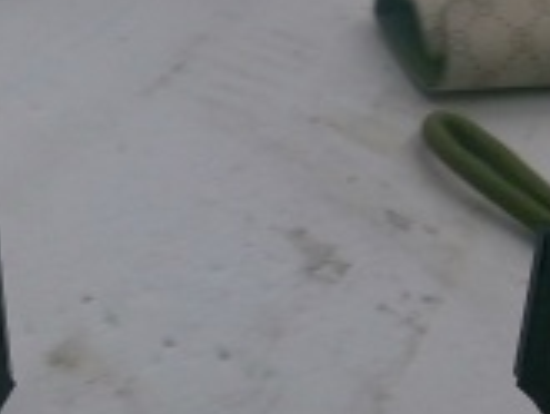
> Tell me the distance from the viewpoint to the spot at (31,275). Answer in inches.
7.5 inches
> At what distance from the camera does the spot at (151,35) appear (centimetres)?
28.6 centimetres
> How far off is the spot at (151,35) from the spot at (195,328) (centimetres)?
14.4 centimetres
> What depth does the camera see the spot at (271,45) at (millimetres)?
291 millimetres
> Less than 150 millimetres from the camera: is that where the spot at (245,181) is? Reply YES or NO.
NO
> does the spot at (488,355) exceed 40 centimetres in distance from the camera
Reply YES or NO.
NO
